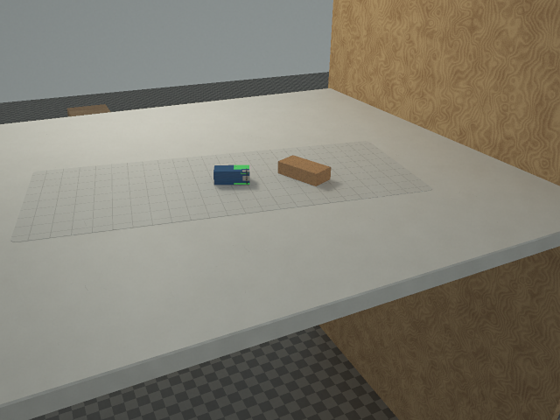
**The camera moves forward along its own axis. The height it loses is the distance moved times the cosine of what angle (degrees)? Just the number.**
63

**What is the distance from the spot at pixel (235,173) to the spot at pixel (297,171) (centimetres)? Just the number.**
11.2

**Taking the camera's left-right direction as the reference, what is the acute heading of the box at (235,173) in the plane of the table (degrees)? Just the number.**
4

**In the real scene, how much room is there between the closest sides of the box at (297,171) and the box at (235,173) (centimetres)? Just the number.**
5.7

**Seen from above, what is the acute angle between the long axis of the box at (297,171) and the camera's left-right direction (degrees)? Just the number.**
41

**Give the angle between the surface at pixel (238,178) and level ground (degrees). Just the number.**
90

